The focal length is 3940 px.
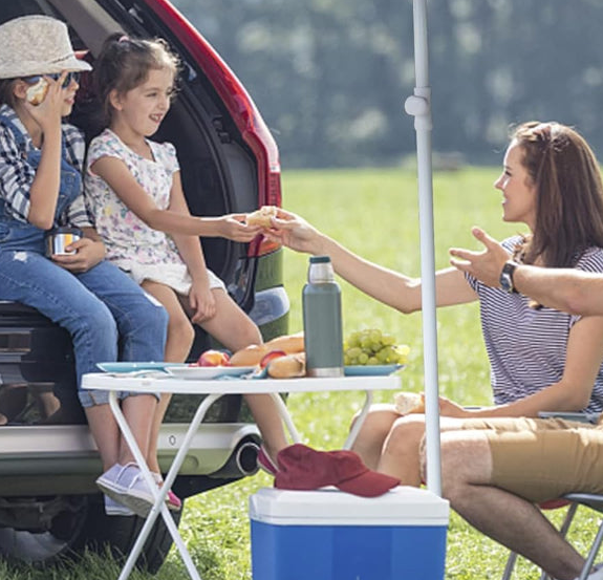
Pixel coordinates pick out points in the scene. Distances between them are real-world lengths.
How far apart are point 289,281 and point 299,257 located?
6439 millimetres

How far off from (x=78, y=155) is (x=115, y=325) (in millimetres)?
855

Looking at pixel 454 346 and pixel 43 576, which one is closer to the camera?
pixel 43 576

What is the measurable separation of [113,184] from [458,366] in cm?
1076

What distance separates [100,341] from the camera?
994cm

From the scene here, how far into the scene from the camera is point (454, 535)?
13.1 m

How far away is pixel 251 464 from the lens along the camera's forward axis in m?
10.6

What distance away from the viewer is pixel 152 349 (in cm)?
1033

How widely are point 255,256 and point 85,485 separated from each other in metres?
0.93

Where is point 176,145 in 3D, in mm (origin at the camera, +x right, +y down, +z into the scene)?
(-356, -413, 11262)

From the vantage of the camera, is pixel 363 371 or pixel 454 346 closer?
pixel 363 371

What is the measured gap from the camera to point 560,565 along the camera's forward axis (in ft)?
32.2

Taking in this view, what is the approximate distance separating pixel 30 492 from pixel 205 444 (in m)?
0.48

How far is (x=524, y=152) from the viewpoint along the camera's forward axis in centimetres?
1053

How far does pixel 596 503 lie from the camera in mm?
9638

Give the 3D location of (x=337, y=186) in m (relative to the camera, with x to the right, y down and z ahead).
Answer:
(0.65, -1.88, 71.42)

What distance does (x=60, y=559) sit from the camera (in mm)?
11639

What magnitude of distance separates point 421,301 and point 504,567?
3.46 ft

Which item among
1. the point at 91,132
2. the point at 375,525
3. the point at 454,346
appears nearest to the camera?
the point at 375,525

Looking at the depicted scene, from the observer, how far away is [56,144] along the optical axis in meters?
10.4

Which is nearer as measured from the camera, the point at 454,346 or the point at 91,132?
the point at 91,132

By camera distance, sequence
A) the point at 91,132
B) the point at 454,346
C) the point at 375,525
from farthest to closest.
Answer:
1. the point at 454,346
2. the point at 91,132
3. the point at 375,525

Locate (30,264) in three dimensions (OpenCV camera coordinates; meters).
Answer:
(-0.70, -0.06, 10.16)
